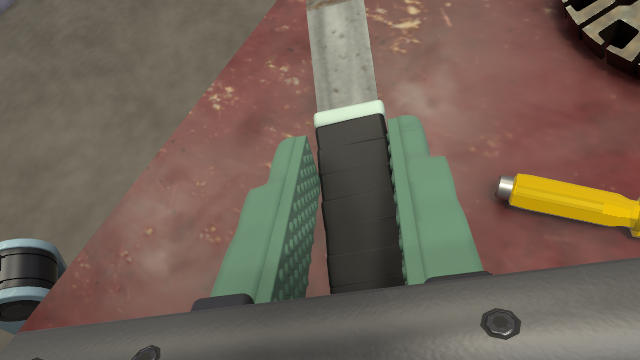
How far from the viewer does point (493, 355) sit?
5.3cm

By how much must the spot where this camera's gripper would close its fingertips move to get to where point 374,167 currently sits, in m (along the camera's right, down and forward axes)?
(0.007, 0.005, -0.002)

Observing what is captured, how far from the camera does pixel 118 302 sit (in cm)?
21.2

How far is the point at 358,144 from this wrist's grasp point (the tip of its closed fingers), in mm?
4

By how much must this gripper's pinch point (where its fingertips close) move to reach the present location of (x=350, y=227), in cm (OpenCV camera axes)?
(-0.1, 2.5, -0.8)

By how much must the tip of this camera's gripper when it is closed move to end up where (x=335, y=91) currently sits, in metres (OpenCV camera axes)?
(-0.005, -0.024, 0.015)

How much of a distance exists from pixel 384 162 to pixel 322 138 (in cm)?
2.5

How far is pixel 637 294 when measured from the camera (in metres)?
0.055

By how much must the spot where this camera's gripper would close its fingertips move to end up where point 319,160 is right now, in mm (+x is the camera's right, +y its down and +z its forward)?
(-11, 3, 4)

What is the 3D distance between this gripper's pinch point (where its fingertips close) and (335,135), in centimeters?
1.0

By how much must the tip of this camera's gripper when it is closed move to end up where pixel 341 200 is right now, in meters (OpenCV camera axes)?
(-0.004, 0.016, -0.004)

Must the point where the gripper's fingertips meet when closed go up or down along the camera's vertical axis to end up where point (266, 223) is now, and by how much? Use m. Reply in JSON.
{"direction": "down", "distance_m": 0.020}

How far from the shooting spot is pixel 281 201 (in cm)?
11.8

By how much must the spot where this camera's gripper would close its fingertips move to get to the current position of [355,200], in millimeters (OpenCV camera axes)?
(1, 16, -5)

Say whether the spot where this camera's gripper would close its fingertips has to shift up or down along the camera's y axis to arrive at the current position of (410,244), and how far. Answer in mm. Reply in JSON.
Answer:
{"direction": "down", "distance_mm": 23}

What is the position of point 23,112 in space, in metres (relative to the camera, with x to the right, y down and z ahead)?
(-0.997, -0.227, 1.492)

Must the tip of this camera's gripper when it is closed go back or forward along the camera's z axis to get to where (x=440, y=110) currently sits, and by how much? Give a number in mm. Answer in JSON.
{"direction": "forward", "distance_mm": 73}

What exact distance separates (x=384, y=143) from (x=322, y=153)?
0.072ft

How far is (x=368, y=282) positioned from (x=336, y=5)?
0.371 ft

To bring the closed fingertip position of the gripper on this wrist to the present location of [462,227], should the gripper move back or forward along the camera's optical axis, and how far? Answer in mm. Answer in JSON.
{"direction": "back", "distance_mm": 61}
